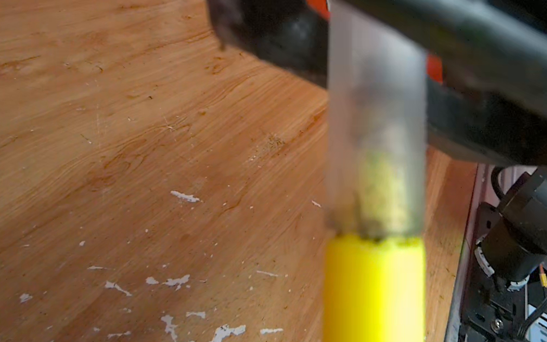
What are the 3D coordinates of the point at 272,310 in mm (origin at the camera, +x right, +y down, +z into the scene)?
(3, 114, 336)

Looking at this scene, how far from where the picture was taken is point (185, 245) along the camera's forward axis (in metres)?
0.370

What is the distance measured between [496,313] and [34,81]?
57.1 centimetres

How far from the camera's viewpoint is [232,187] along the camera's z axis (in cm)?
42.7

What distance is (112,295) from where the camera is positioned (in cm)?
33.0

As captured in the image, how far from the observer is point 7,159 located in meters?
0.406

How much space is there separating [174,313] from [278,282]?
89 millimetres

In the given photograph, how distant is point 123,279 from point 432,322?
0.927 feet

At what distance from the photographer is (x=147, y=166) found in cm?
42.8

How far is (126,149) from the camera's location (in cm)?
43.9

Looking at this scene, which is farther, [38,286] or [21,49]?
[21,49]

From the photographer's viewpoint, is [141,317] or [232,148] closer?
[141,317]

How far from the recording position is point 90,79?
1.671 ft

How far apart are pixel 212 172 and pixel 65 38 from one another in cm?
28.8

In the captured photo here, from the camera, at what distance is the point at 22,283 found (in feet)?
1.081

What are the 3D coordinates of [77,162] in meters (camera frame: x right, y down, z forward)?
(-0.183, -0.010, 0.416)

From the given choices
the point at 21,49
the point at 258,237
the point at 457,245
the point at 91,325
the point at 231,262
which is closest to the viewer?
the point at 91,325
